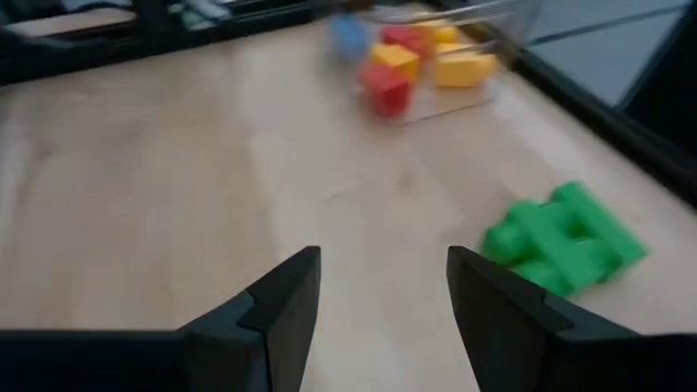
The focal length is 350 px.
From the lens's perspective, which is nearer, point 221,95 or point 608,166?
point 608,166

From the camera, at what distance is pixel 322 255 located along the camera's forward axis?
25.4cm

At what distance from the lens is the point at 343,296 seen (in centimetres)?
23.3

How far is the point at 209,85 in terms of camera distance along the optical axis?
404mm

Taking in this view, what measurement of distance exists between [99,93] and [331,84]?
0.884 feet

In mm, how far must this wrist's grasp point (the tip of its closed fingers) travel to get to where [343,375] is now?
126

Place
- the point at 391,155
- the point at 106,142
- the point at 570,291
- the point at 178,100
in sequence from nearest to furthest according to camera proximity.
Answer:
the point at 570,291
the point at 391,155
the point at 106,142
the point at 178,100

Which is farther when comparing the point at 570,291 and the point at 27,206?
the point at 27,206

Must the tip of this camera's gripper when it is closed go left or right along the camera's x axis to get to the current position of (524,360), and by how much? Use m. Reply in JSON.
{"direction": "right", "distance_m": 0.023}

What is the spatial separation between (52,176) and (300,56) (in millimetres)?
288

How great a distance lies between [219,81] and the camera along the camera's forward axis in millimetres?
410

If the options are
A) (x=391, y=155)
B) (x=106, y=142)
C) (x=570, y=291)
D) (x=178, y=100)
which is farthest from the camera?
(x=178, y=100)

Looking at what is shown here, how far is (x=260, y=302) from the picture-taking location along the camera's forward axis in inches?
2.67

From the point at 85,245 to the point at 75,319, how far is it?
2.42 inches

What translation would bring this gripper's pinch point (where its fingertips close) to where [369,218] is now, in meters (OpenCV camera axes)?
(0.004, -0.003, 0.164)

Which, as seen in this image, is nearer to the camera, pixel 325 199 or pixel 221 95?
pixel 325 199

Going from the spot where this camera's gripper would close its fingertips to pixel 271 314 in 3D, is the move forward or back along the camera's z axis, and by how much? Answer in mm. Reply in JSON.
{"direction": "back", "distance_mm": 46}

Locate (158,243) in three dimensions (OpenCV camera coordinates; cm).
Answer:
(-14.6, 3.4, 26.5)

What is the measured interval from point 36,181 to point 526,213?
409 mm

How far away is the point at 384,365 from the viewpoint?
0.205m

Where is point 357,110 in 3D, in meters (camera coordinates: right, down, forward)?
(0.007, -0.090, 0.361)

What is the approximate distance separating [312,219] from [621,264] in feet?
0.677

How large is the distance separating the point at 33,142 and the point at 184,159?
0.553 feet

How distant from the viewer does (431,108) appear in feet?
1.177

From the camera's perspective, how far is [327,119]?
355 mm

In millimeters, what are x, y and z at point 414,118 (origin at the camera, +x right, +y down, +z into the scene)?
(63, -80, 350)

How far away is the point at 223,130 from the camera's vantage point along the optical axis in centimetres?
35.0
